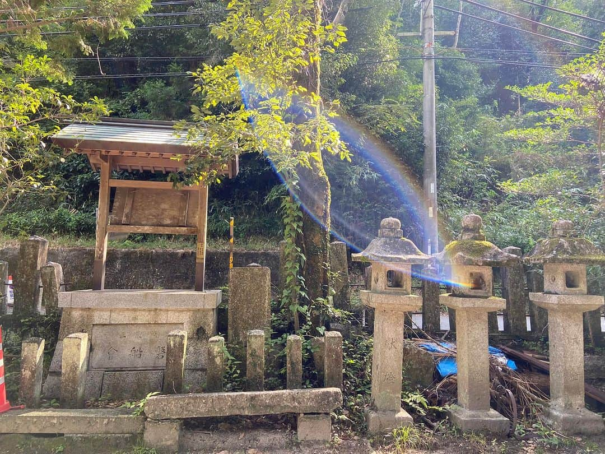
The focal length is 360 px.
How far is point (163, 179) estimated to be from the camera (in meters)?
11.3

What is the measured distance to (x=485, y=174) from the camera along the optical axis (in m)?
14.9

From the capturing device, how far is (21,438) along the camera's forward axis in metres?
3.56

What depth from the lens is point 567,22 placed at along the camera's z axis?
17.6m

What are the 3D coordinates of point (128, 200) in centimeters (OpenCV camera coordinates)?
(-276, -41, 573)

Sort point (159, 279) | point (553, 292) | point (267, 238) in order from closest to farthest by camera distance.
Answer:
1. point (553, 292)
2. point (159, 279)
3. point (267, 238)

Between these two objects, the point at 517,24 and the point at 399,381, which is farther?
the point at 517,24

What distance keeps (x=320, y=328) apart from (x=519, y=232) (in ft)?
28.5

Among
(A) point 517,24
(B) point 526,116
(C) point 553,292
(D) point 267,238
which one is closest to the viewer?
(C) point 553,292

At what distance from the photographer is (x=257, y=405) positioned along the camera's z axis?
361 centimetres

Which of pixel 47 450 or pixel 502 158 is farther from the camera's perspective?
pixel 502 158

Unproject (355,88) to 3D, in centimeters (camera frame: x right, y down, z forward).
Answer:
(180, -467, 1219)

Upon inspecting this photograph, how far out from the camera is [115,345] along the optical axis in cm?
497

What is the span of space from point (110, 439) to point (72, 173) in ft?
38.6

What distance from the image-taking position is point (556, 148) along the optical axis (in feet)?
40.0

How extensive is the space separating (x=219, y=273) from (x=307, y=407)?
21.0 ft

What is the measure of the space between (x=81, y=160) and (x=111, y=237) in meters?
7.70

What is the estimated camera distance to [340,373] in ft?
13.1

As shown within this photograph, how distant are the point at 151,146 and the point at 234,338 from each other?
2.88 metres

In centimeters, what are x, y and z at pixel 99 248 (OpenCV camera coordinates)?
(-306, 33, 548)

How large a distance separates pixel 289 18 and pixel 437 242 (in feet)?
22.4

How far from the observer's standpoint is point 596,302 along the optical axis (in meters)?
3.99

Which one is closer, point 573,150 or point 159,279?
point 573,150
